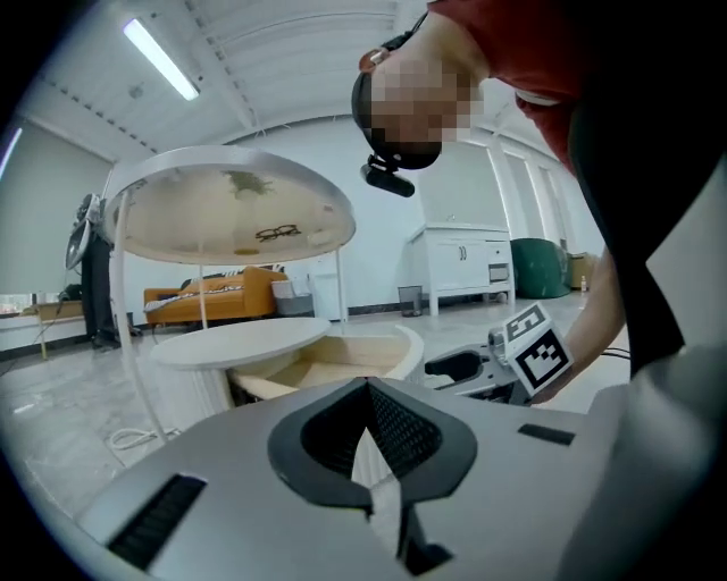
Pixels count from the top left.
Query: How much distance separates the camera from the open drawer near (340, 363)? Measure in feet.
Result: 1.4 ft.
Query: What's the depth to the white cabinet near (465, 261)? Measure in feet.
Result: 4.7 ft.
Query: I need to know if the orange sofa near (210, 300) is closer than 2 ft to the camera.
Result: Nope.
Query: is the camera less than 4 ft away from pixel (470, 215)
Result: Nope.
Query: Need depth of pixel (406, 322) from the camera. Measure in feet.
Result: 4.2 ft.
